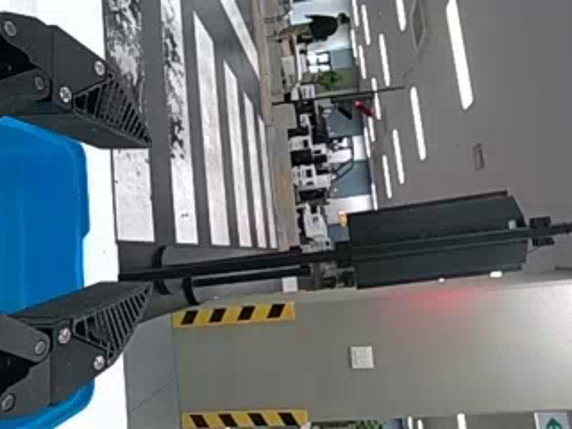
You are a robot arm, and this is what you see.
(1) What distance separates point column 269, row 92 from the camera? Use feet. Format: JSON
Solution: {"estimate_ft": 23.4}
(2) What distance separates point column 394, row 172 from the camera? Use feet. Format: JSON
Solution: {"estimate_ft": 27.9}
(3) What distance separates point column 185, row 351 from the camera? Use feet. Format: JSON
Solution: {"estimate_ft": 8.0}
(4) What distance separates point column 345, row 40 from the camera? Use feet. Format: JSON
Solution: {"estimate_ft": 28.7}
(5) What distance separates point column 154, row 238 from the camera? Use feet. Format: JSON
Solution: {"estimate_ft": 7.9}
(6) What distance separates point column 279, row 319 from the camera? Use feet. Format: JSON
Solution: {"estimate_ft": 7.8}
